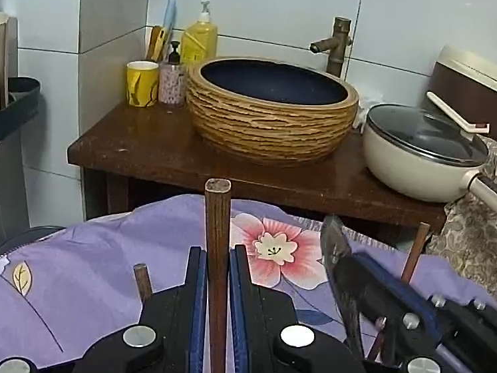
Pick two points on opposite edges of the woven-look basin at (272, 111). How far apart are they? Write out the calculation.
Real span ~ 35.3 cm
Edge pixels: (186, 99), (353, 126)
Apparent span = sqrt((353 - 186)**2 + (126 - 99)**2) = 169 px
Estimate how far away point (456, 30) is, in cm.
99.8
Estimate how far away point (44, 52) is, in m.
0.801
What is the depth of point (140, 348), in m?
0.074
